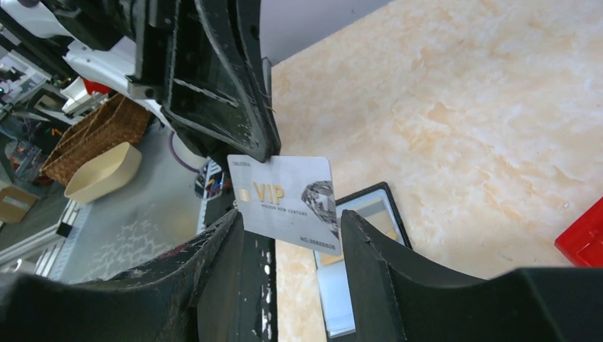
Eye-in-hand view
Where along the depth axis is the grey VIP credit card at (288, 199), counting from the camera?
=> It's about 17.3 centimeters away.
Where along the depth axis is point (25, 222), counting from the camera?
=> It's about 312.5 centimeters away.
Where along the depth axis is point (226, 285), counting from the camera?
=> It's about 11.1 centimeters away.
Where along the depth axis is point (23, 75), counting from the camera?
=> It's about 291.6 centimeters away.
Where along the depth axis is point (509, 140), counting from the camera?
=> It's about 31.8 centimeters away.
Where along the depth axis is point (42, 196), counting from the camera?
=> It's about 332.2 centimeters away.
